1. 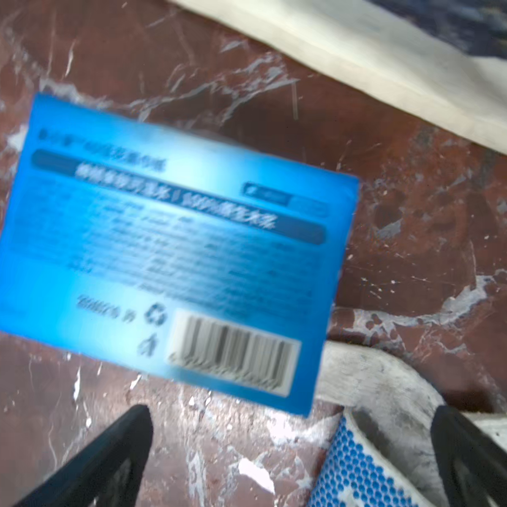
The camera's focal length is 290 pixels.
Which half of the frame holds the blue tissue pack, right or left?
Left

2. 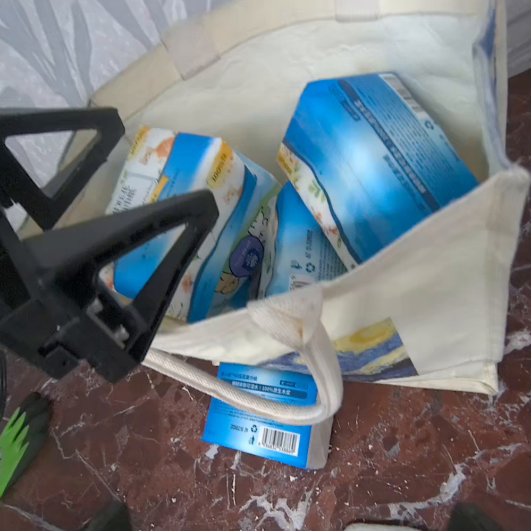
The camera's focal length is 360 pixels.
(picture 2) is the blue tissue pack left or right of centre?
Right

